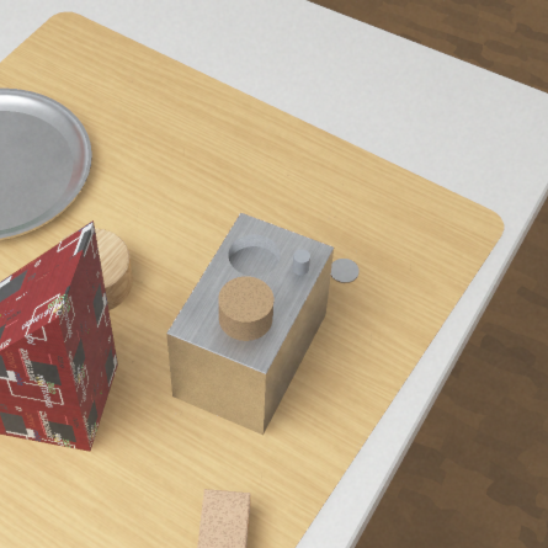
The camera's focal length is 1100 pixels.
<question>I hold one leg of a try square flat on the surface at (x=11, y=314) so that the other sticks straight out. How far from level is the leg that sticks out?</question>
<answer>41 deg</answer>
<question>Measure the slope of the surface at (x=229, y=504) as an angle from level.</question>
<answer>0 deg</answer>
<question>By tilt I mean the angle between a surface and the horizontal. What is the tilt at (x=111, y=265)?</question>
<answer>0 deg</answer>
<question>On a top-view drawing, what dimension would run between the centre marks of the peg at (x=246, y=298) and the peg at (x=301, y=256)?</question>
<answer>2 inches</answer>
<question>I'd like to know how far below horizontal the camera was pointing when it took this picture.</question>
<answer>54 deg</answer>
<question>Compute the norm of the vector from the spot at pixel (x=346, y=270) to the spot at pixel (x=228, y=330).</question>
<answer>6 inches</answer>
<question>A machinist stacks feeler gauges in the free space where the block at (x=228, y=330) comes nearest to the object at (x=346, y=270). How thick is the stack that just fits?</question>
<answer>1 inch</answer>
